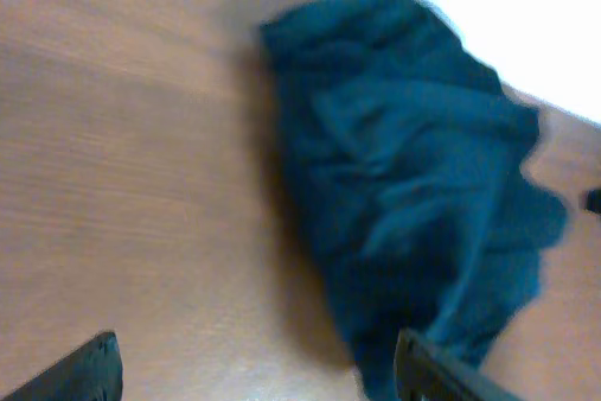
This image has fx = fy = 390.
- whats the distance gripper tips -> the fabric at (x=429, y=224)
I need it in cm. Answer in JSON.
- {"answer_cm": 19.6}
